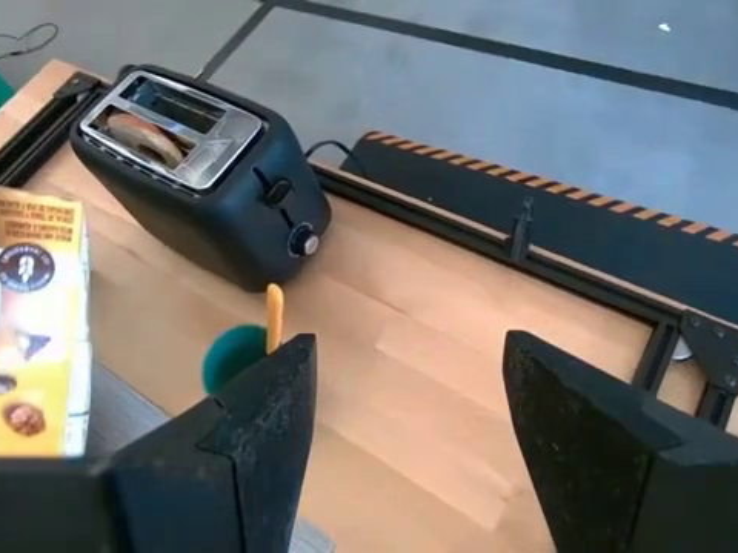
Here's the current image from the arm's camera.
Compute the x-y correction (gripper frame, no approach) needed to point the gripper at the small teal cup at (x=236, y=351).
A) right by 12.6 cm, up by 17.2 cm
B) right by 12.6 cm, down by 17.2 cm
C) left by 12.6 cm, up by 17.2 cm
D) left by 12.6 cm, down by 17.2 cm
D) left by 12.6 cm, down by 17.2 cm
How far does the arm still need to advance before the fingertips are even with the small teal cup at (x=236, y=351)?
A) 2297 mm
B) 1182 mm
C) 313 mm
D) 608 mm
C) 313 mm
